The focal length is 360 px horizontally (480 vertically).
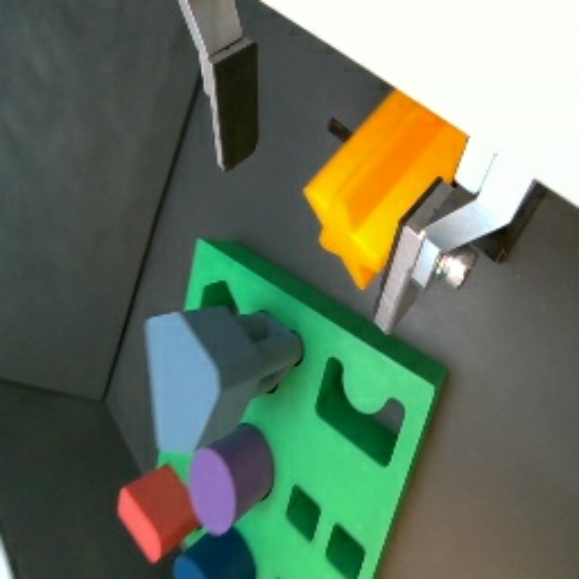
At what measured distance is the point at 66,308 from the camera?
463mm

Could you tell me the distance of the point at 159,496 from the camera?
34.1 cm

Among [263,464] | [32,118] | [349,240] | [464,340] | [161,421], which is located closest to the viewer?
[349,240]

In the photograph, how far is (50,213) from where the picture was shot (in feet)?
1.369

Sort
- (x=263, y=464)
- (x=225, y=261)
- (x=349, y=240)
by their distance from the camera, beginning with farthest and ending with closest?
(x=225, y=261), (x=263, y=464), (x=349, y=240)

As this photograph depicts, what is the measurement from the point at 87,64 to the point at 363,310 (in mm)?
341

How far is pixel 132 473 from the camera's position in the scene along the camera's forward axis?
47.9 cm

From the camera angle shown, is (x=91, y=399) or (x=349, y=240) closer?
(x=349, y=240)

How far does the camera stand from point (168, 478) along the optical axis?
0.362 m

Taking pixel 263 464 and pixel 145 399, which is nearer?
pixel 263 464

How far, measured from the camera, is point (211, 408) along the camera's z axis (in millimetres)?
196

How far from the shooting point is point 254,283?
0.304 m

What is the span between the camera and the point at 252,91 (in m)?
0.150

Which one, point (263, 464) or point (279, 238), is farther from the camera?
point (279, 238)

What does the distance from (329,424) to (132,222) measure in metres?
0.311

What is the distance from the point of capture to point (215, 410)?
20.0cm

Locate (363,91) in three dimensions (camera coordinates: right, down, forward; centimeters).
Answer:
(6.8, -12.7, 29.7)

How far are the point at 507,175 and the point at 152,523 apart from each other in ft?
1.111

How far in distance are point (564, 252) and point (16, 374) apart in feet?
2.010

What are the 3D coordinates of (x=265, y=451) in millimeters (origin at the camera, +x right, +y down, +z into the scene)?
(-14, 100, 296)

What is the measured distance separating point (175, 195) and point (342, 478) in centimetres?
30.7

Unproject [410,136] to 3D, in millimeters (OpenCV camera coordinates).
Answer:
(64, -58, 177)

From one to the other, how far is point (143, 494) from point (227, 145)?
0.289 m
